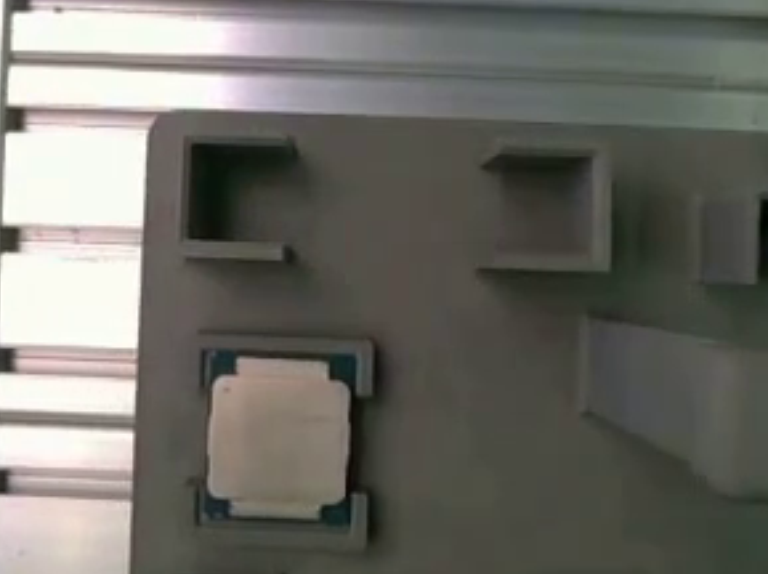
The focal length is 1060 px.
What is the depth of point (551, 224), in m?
0.341
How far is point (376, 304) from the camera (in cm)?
34.1
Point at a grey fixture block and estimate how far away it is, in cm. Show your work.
Position in the image: (764, 421)
Opposite edges: (709, 484), (730, 345)
Apparent size = sqrt((730 - 709)^2 + (484 - 345)^2) = 141 px
True size: about 2.8 cm
Distance = focal length * true size / apparent size = 1060 * 2.8 / 141 = 21.0 cm
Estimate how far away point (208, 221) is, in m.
0.331
